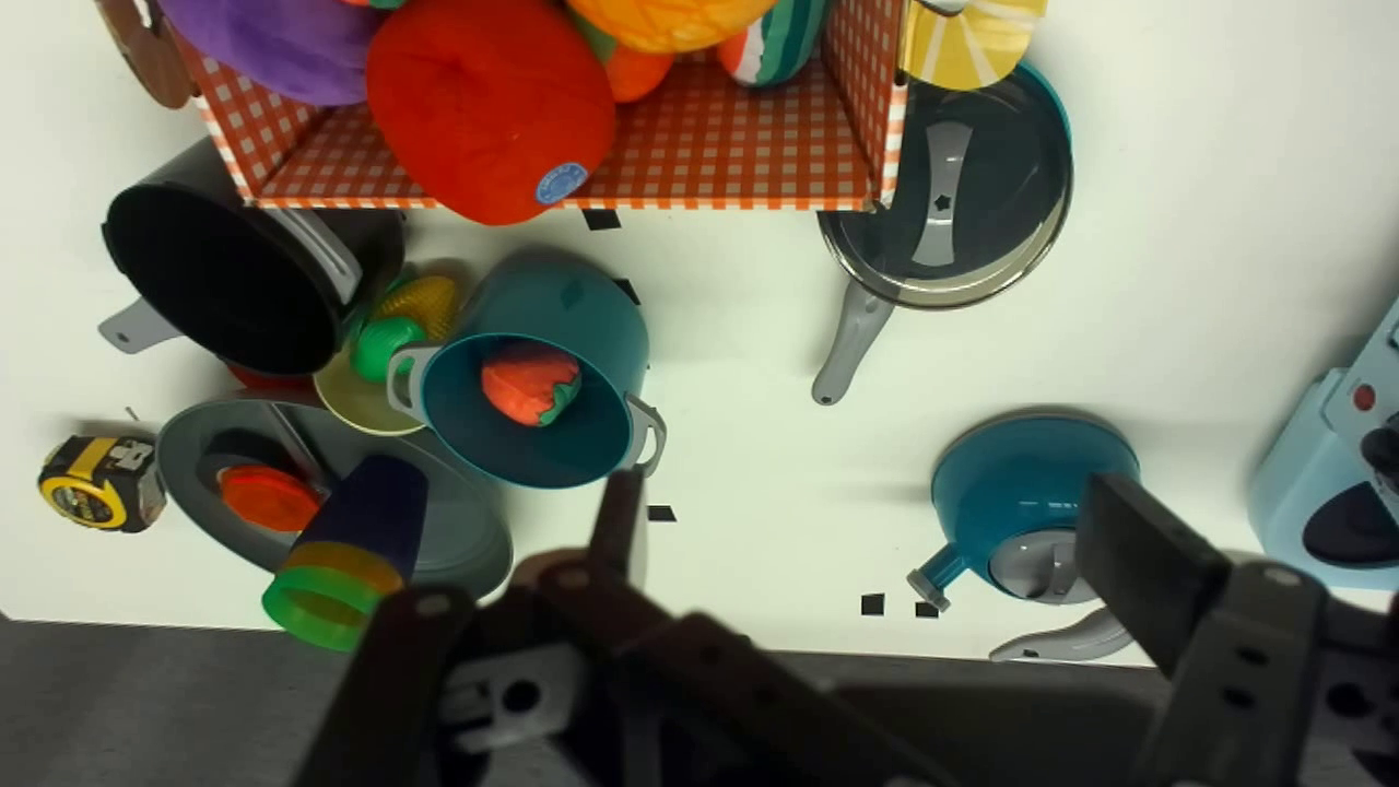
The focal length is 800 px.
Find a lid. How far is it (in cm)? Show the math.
Location: (940, 249)
Edge pixels: (886, 298), (1041, 82)
Span in the image = sqrt((1041 - 886)^2 + (298 - 82)^2) = 266 px
Real span ≈ 11.8 cm
Depth = focal length * real span / span in the image = 800 * 11.8 / 266 = 35.5 cm
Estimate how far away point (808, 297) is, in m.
0.452
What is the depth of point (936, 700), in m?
0.094
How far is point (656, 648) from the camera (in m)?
0.093
